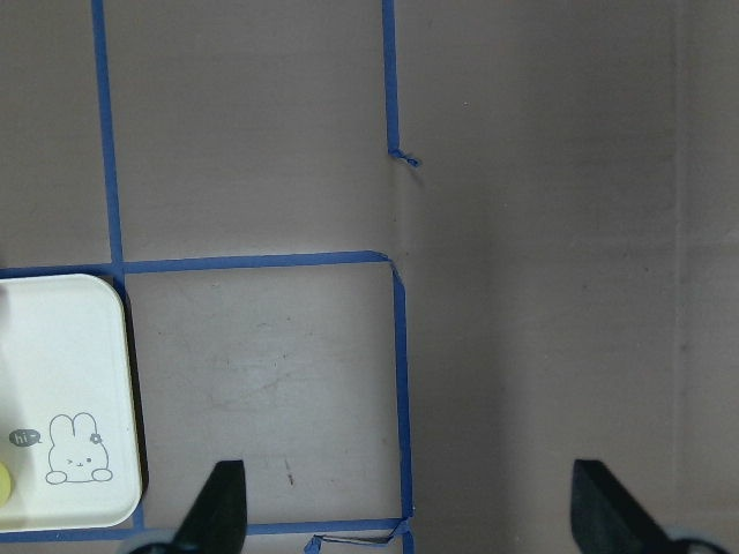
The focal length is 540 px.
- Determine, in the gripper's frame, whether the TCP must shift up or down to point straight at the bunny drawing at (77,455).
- Down.
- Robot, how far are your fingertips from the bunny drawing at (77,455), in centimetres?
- About 42.4 centimetres.
